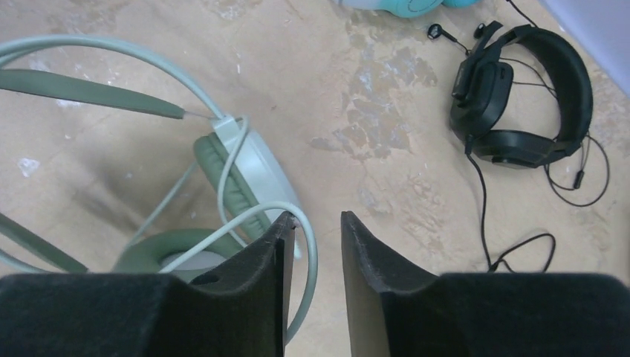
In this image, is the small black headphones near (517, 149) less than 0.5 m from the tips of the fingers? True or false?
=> true
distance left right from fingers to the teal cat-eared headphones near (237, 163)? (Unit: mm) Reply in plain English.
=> Centering the tool tip on the teal cat-eared headphones near (237, 163) calls for a sideways translation of 57 mm to the left.
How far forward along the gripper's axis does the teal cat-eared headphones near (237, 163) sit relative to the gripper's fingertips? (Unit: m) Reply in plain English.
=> The fingertips would draw even with the teal cat-eared headphones near (237, 163) after a forward move of 0.069 m.
